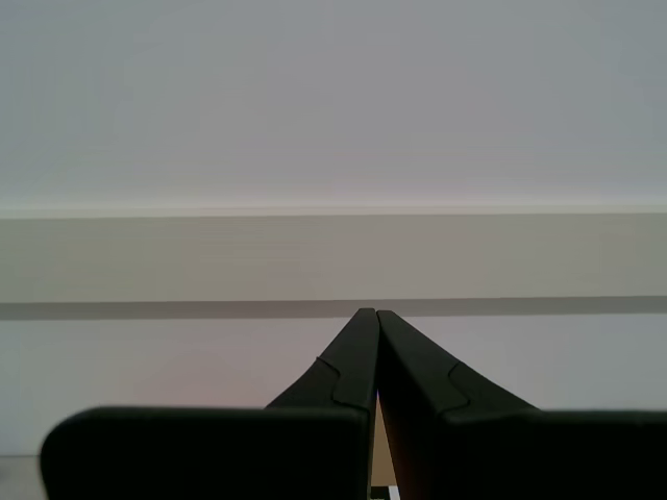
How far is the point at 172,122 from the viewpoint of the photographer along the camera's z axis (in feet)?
1.465

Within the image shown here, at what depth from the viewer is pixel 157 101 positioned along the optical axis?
0.439 meters

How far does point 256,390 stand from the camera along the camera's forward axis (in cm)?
54.7

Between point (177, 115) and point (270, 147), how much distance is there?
10.8 centimetres

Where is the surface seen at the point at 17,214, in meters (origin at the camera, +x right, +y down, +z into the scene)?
(-0.388, -0.046, 0.479)

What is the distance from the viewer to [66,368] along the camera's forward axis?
563mm

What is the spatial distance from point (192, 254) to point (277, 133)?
6.90 inches

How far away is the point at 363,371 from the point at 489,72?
43.4 cm

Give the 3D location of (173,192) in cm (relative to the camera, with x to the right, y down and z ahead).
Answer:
(-19.6, -7.1, 47.2)

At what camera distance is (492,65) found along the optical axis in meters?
0.415

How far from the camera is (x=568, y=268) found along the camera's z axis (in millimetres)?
470

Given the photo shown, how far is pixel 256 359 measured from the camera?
0.532 metres

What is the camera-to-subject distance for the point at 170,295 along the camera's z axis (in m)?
0.504

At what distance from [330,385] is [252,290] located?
0.445 metres

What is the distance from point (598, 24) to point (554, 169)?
14.5 cm

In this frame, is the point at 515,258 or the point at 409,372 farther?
the point at 515,258

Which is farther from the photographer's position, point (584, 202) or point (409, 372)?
point (584, 202)

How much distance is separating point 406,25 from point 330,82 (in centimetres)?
9.5

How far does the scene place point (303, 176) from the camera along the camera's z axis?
1.516ft

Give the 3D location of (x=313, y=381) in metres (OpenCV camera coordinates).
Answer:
(-0.004, 0.021, 0.066)

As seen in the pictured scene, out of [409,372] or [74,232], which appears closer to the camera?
[409,372]
